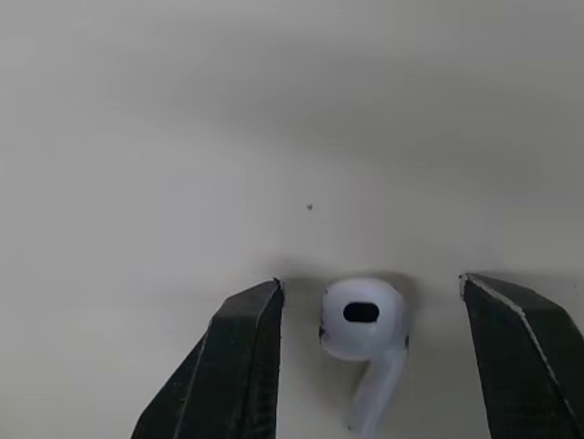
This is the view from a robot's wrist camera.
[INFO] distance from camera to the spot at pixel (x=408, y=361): 0.102 m
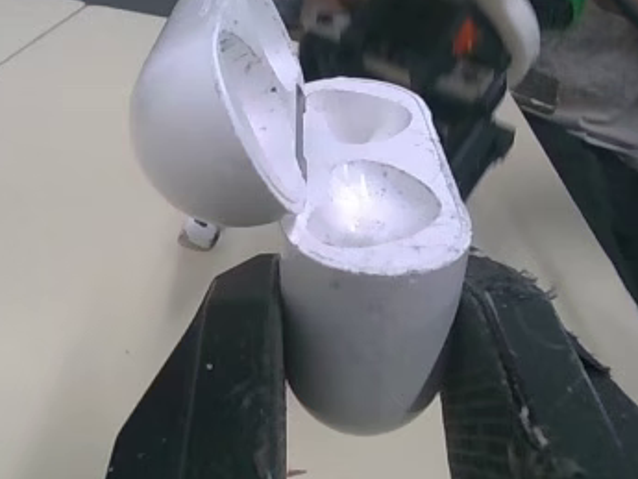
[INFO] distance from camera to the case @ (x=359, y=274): 0.072 m
